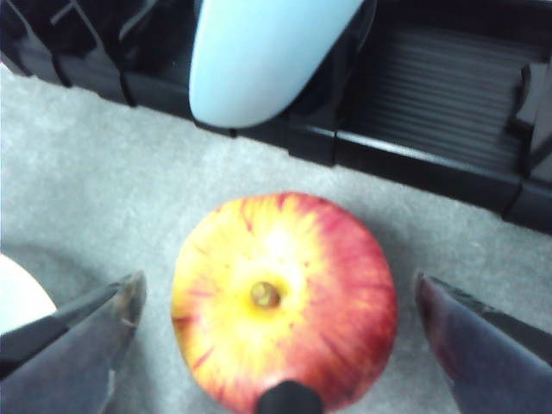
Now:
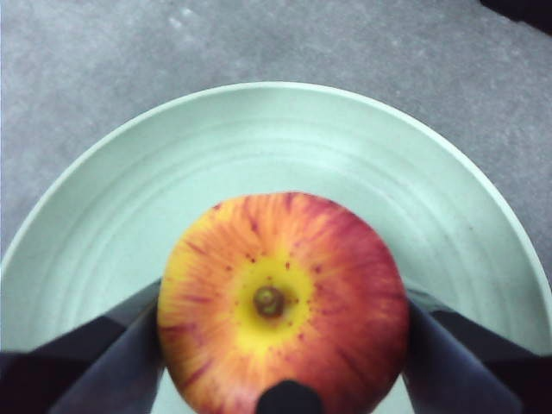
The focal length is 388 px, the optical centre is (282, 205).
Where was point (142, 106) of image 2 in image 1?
out of view
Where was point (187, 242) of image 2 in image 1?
moved
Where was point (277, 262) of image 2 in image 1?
moved
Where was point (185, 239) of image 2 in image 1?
moved
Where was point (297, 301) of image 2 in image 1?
moved
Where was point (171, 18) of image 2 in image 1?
out of view
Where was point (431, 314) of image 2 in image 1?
on the gripper
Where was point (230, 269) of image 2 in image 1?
moved
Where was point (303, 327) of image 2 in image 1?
moved
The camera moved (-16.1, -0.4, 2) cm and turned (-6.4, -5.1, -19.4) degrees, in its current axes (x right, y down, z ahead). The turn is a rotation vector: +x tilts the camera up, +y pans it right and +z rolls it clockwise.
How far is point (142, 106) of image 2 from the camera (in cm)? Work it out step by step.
Match in image 1: out of view, so can't triangulate
Depth ≈ 20.2 cm
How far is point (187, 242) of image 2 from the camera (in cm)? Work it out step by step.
Match in image 1: it moved, so can't triangulate
Depth ≈ 9.7 cm
